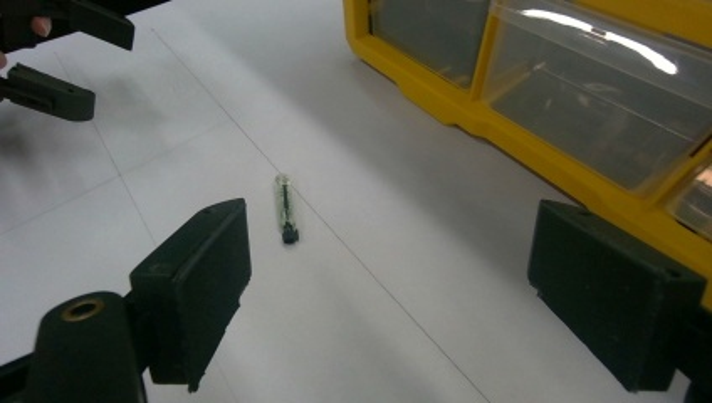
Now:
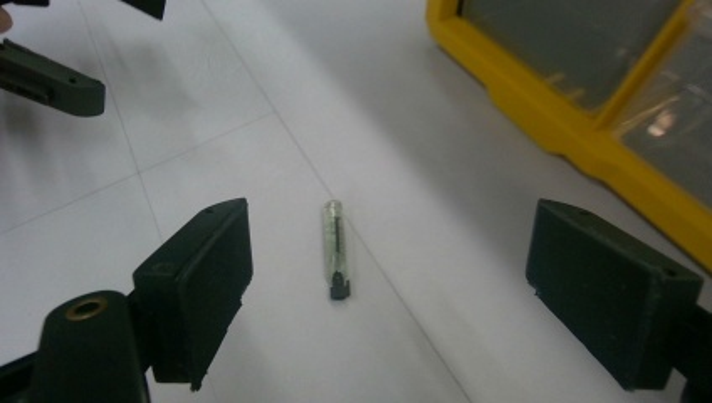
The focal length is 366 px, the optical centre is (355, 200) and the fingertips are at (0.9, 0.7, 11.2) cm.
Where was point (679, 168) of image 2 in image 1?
[531, 121]
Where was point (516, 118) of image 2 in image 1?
[422, 104]
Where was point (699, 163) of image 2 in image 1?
[541, 114]
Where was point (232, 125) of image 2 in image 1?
[197, 131]
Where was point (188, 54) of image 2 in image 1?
[155, 82]
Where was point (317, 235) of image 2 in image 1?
[271, 201]
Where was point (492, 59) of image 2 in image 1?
[399, 62]
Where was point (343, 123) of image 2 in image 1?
[287, 121]
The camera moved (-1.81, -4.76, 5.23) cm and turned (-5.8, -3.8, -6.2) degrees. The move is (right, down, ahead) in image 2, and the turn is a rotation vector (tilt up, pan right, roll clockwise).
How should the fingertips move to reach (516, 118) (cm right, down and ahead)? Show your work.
Same point in image 1: (422, 104)
Lens distortion: small
Without the rotation = (422, 104) rotated by (5.8, 3.8, 6.2) degrees = (463, 71)
Disparity in x = 463 − 516 = -53 px
Pixels from centre = 463 − 355 = 108 px
Depth = (focal length × move right − pixels from centre × move ahead) / disparity = (366 × (-1.81) − 108 × 5.23) / (-53) = (-662.46 − 564.84) / (-53) = -1227.3 / (-53) = 23.2 cm
Right of the camera = (x − centre x) × depth / focal length = (516 − 355) × 23.2 / 366 = 10.2 cm
Down from the camera = (y − centre y) × depth / focal length = (118 − 200) × 23.2 / 366 = -5.2 cm
From the fingertips = (right, down, depth) − fingertips = (10.2, -5.2, 23.2) − (0.9, 0.7, 11.2) = (9.3, -5.9, 12.0) cm
Between the fingers? no
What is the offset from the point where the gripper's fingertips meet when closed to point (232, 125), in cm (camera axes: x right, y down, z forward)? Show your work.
Same point in image 1: (197, 131)
Lens distortion: small
Without the rotation = (197, 131) rotated by (5.8, 3.8, 6.2) degrees = (232, 79)
Disparity in y = 79 − 125 = -46 px
Pixels from centre = 79 − 200 = -121 px
Depth = (focal length × move down − pixels from centre × move ahead) / disparity = (366 × (-4.76) − (-121) × 5.23) / (-46) = (-1742.16 − (-632.83)) / (-46) = -1109.33 / (-46) = 24.1 cm
Right of the camera = (x − centre x) × depth / focal length = (232 − 355) × 24.1 / 366 = -8.1 cm
Down from the camera = (y − centre y) × depth / focal length = (125 − 200) × 24.1 / 366 = -4.9 cm
From the fingertips = (right, down, depth) − fingertips = (-8.1, -4.9, 24.1) − (0.9, 0.7, 11.2) = (-9.0, -5.6, 12.9) cm
Between the fingers? no
